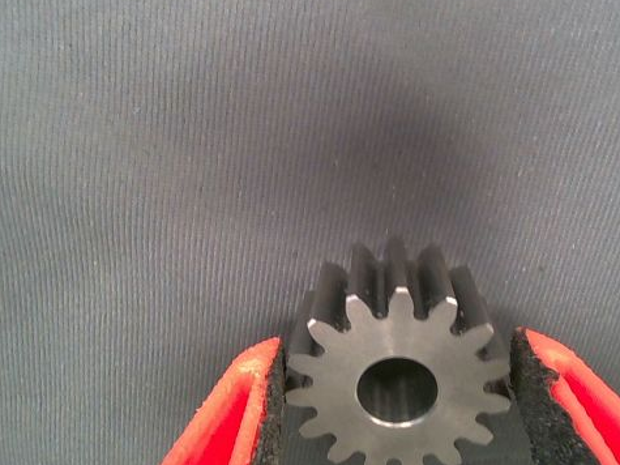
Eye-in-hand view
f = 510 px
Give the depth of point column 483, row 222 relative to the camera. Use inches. 4.1 in.
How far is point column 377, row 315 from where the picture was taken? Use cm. 8.5 cm.
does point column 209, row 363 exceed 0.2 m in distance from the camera No.
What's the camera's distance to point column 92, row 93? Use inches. 4.0 in.
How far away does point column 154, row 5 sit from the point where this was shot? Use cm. 9.5 cm.
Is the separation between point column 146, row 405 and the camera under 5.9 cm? No.
